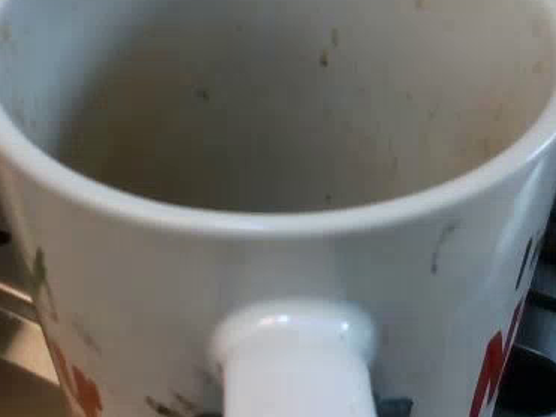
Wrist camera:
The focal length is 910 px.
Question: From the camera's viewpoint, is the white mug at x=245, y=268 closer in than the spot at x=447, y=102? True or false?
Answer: True.

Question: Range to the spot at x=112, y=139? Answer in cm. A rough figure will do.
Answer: 16 cm.

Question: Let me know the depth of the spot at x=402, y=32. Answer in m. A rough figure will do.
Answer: 0.16 m.

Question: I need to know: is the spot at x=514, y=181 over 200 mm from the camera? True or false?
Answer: False.

